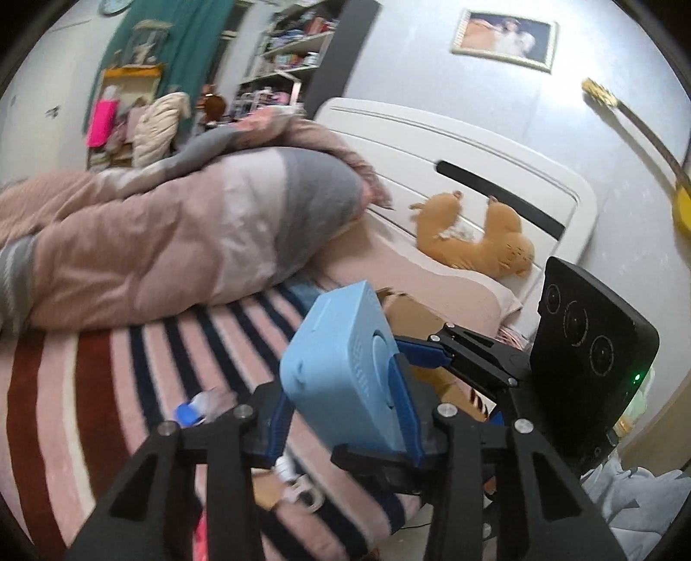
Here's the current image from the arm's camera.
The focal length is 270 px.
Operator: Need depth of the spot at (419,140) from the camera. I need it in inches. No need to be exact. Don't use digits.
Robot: thirty-six inches
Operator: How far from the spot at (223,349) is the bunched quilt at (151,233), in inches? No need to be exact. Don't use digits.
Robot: nine inches
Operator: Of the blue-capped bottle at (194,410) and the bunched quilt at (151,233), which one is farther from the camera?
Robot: the bunched quilt
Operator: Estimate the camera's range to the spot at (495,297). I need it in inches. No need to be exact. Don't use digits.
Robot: twenty-four inches
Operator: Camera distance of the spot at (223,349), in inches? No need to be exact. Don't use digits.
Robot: sixteen inches
